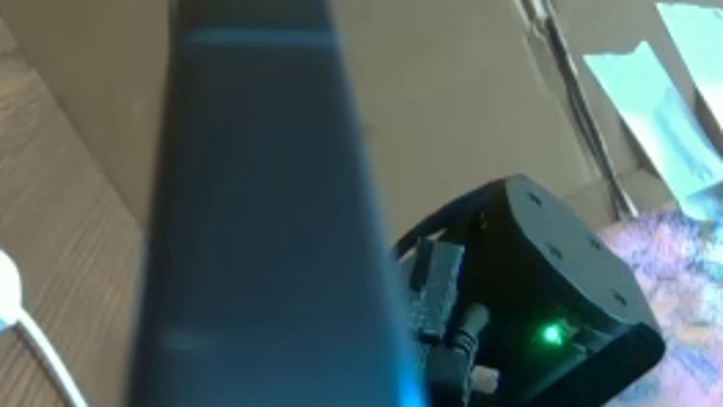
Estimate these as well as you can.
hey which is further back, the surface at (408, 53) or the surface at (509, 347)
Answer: the surface at (408, 53)
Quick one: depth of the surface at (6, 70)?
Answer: 80.1 cm
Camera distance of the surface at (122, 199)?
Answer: 90.8 cm
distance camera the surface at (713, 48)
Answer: 87.6 cm
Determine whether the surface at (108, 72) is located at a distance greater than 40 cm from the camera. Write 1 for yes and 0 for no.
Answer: 1
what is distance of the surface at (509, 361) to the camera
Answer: 26.6 cm
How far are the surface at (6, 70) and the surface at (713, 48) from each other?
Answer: 63.0 cm
